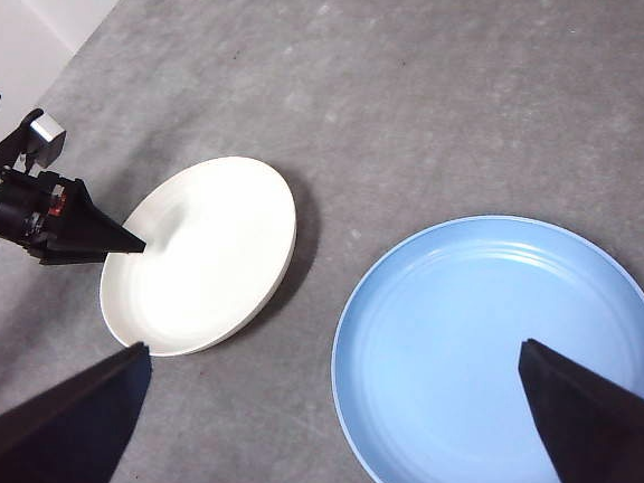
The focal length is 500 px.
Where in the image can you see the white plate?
(208,255)

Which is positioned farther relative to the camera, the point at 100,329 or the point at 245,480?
the point at 100,329

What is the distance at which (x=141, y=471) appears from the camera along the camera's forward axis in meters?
0.39

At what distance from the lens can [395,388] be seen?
1.119 ft

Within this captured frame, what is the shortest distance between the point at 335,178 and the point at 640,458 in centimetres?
39.5

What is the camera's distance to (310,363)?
379 millimetres

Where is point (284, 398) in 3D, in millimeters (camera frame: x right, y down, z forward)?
(-27, 116, 373)

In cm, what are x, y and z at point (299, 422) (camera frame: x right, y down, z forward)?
(-1.6, 12.8, 36.1)

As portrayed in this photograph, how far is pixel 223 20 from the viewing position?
673 millimetres

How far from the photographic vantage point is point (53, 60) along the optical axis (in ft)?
4.42

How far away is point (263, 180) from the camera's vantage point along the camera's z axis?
46.5 cm

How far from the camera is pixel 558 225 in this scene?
359 mm

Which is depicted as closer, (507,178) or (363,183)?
(507,178)

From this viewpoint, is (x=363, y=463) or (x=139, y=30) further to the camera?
(x=139, y=30)

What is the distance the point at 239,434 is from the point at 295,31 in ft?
1.48

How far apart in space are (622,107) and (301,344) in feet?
1.01

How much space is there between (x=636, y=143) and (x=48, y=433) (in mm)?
406

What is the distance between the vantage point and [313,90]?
0.54 meters

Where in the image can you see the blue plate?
[503, 354]
